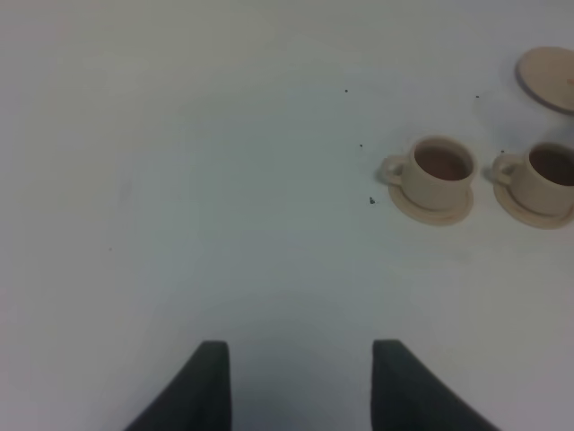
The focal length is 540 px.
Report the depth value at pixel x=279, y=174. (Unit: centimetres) 48 cm
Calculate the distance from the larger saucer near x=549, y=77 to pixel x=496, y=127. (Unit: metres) 0.11 m
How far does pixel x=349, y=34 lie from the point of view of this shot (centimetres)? 63 cm
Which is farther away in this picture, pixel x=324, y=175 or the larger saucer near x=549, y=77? The larger saucer near x=549, y=77
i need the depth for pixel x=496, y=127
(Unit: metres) 0.55 m
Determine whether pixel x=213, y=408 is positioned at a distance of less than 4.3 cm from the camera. No
